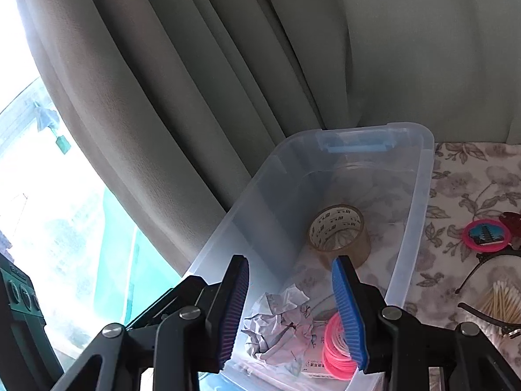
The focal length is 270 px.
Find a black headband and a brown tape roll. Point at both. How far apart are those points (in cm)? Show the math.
Black headband: at (505, 289), depth ≈ 21.9 cm
Brown tape roll: at (338, 228), depth ≈ 41.0 cm
Offset in the image plane ≈ 18.1 cm
Depth offset = 41.0 − 21.9 = 19.1 cm
Straight-line distance = √(offset in the image plane² + depth offset²) = √(18.1² + 19.1²) = 26.3 cm
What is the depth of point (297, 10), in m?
0.361
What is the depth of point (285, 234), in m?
0.383
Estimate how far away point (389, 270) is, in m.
0.339
